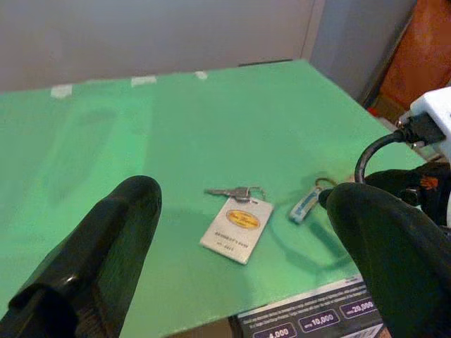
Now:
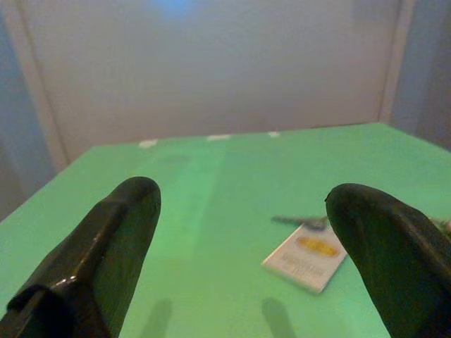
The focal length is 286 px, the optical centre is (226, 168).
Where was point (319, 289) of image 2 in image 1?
[245, 261]
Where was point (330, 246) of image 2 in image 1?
[253, 219]
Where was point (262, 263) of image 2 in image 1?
[200, 240]
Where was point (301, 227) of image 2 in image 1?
[230, 199]
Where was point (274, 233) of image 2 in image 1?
[207, 207]
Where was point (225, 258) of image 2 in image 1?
[166, 238]
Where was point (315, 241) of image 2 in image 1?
[241, 214]
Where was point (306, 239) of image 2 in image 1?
[234, 213]
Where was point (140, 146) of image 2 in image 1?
[53, 94]
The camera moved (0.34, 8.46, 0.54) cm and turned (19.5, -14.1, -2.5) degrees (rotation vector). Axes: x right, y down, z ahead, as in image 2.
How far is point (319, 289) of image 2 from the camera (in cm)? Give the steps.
In image 1: (245, 261)
Lens distortion: small
Corrected for the turn = (245, 261) rotated by (-19.5, 14.1, 2.5) degrees = (323, 400)
Disparity in y = 400 - 289 = 111 px
Pixels from centre = 400 - 168 = 232 px
Depth = (focal length * move down - pixels from centre * move ahead) / disparity = (286 * 8.46 - 232 * 0.54) / 111 = (2419.56 - 125.28) / 111 = 2294.28 / 111 = 20.7 cm
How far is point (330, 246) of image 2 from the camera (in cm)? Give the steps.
In image 1: (253, 219)
Lens distortion: small
Corrected for the turn = (253, 219) rotated by (-19.5, 14.1, 2.5) degrees = (332, 341)
Disparity in y = 341 - 246 = 95 px
Pixels from centre = 341 - 168 = 173 px
Depth = (focal length * move down - pixels from centre * move ahead) / disparity = (286 * 8.46 - 173 * 0.54) / 95 = (2419.56 - 93.42) / 95 = 2326.14 / 95 = 24.5 cm
